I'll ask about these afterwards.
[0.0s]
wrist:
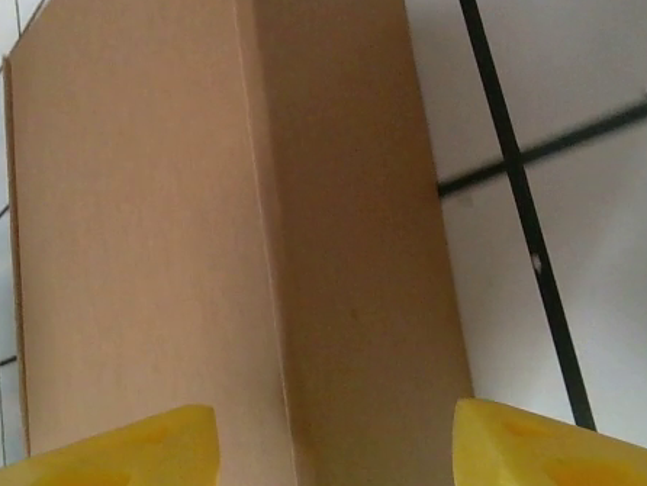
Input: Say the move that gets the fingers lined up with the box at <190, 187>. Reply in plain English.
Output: Just 1.2 inches left and 0.9 inches up.
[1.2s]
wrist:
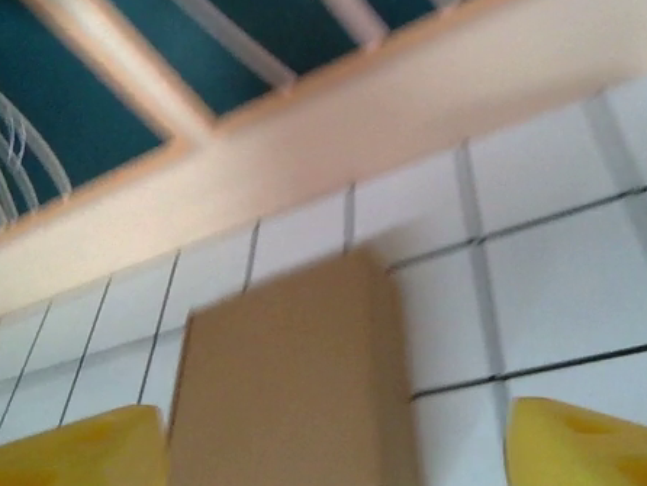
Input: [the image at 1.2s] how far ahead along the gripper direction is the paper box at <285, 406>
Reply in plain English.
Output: 6.9 inches in the pointing direction.
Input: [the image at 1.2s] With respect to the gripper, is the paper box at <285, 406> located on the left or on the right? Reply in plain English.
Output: The answer is left.
